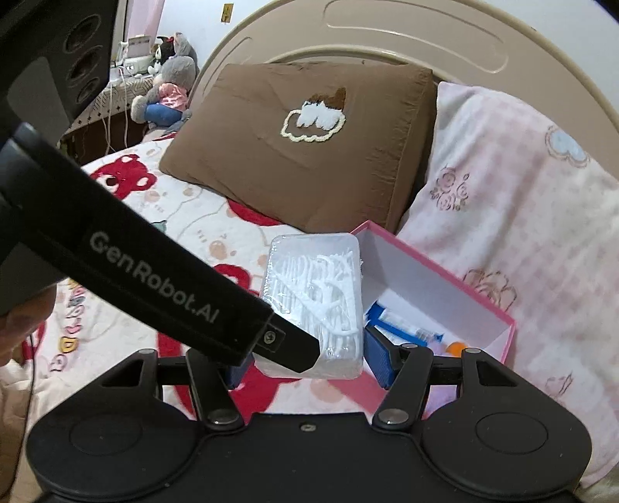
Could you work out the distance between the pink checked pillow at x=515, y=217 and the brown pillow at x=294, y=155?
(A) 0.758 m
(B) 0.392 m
B
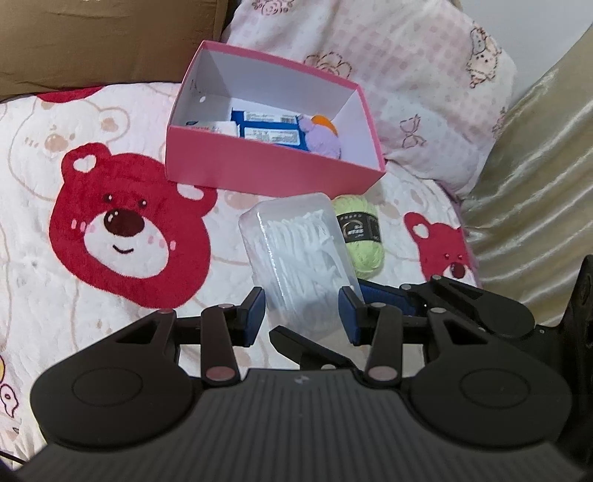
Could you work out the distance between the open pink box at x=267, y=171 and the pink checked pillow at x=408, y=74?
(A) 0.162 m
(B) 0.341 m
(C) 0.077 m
B
